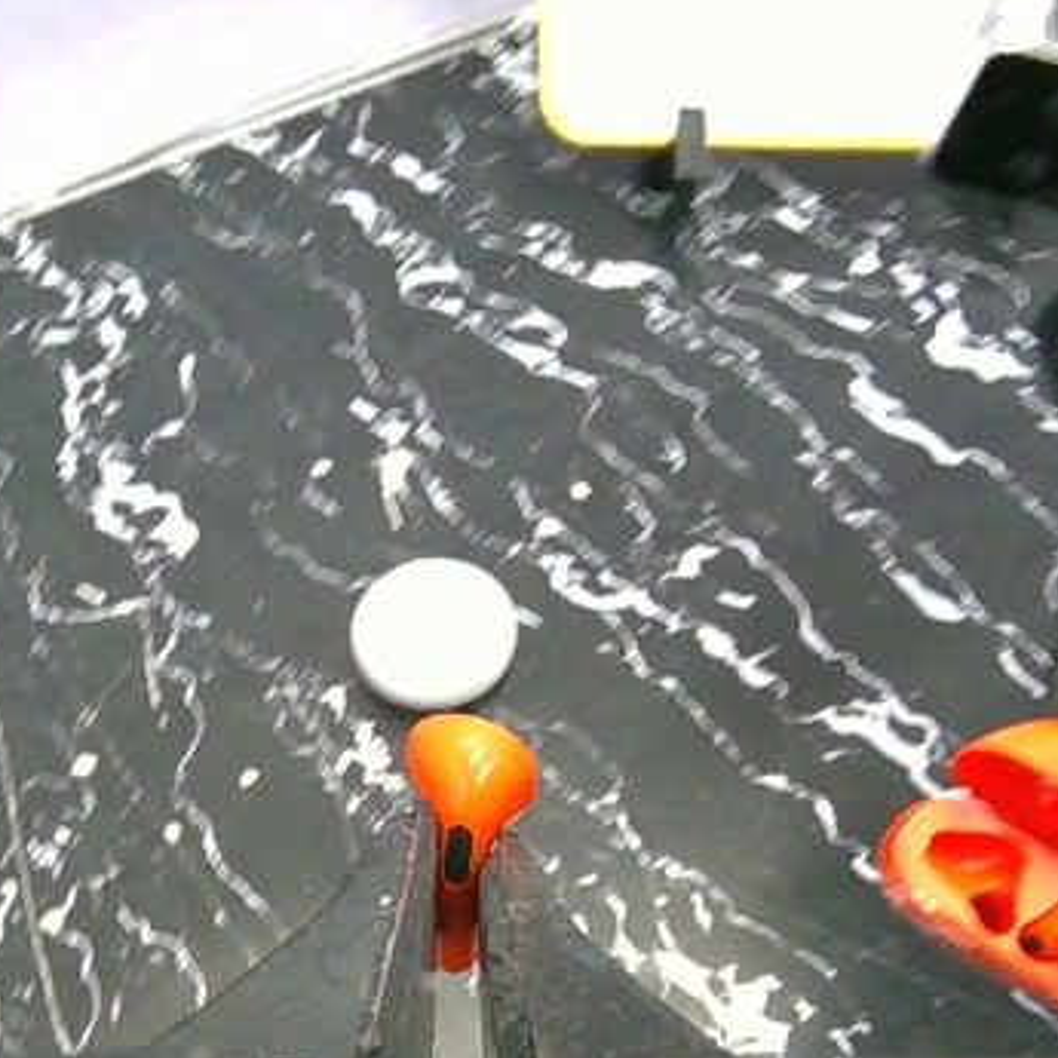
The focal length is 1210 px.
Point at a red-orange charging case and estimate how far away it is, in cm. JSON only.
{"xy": [1041, 878], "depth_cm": 20.0}
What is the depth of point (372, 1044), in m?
0.087
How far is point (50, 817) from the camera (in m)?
0.342
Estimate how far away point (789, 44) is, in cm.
49.5
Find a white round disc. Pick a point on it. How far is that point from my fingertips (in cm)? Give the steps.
Where the fingertips would meet: at (456, 863), depth ≈ 14.9 cm
White round disc: at (437, 627), depth ≈ 36.2 cm
Ahead = object depth - fingertip depth = 36.2 - 14.9 = 21.3 cm
Right of the fingertips ≈ -0.8 cm
Down from the fingertips ≈ -4.4 cm
Straight-line distance = √(ahead² + right² + down²) = √(21.3² + (-0.8)² + (-4.4)²) = 21.8 cm
